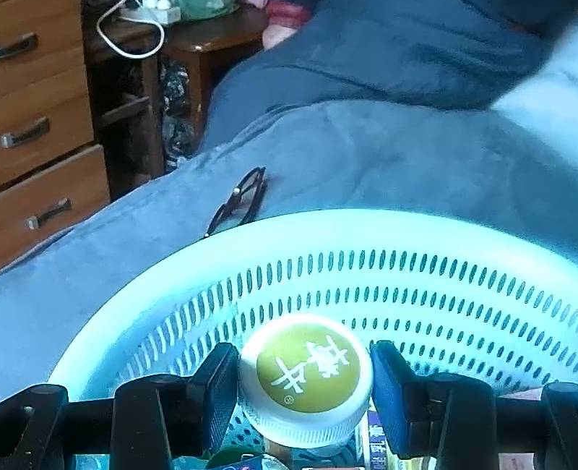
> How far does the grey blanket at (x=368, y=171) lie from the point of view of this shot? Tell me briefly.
The grey blanket at (x=368, y=171) has a depth from the camera of 62.1 centimeters.
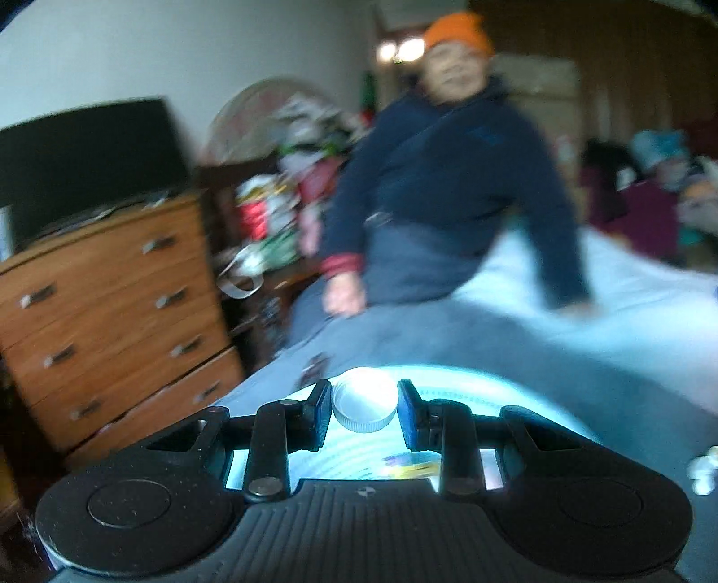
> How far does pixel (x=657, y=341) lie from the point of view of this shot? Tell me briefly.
Pixel (x=657, y=341) has a depth from the camera of 46.8 centimeters.
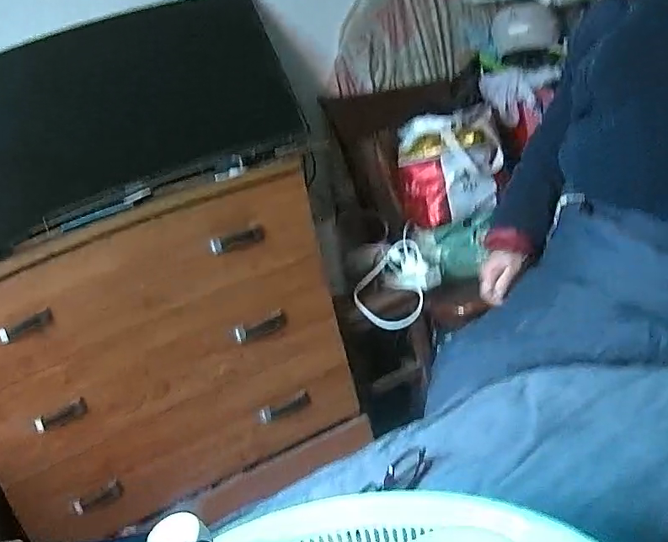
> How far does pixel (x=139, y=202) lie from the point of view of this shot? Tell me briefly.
Pixel (x=139, y=202) has a depth from the camera of 124.8 centimeters.
